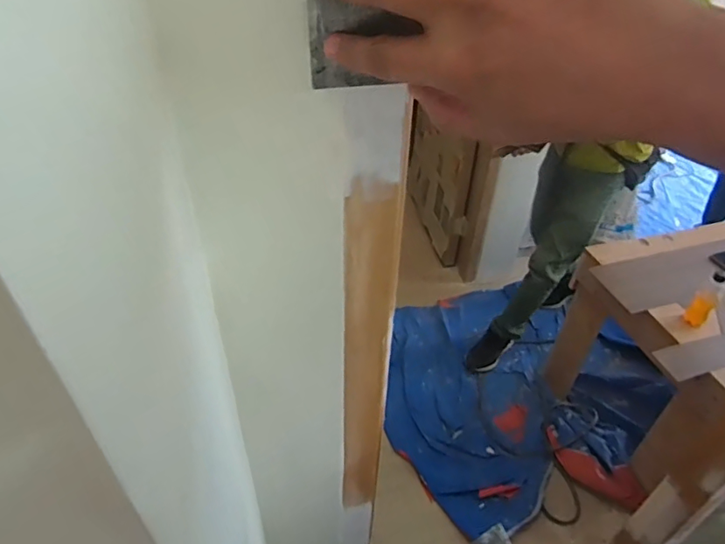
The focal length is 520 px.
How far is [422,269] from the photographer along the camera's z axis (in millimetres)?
2407

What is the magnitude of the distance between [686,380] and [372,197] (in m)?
1.204

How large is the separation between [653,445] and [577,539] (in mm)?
349

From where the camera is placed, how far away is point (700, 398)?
1239mm

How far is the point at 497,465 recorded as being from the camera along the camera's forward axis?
5.500ft

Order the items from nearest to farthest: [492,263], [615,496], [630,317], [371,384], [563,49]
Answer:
[563,49] < [371,384] < [630,317] < [615,496] < [492,263]

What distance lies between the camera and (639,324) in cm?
140.4

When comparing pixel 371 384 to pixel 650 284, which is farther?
pixel 650 284

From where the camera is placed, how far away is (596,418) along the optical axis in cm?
179.6

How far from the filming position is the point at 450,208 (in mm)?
2303

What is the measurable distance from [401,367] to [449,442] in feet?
1.139

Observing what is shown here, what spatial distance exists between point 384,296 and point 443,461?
1400mm

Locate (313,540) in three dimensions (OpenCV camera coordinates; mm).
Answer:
(-69, 382, 735)

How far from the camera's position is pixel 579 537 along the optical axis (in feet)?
4.927

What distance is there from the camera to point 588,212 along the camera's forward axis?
1670 mm

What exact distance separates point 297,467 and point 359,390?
0.519 feet

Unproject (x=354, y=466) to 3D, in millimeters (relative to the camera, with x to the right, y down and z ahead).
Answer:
(-9, 238, 632)

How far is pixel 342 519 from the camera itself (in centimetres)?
72.3

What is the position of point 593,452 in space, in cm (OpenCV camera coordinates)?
(73.9, 57.7, 162.7)

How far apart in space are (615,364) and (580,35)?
212.5cm

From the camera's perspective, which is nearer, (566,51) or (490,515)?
(566,51)

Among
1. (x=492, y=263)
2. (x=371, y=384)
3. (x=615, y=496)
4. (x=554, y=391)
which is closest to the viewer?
(x=371, y=384)

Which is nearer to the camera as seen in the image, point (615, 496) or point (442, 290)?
point (615, 496)
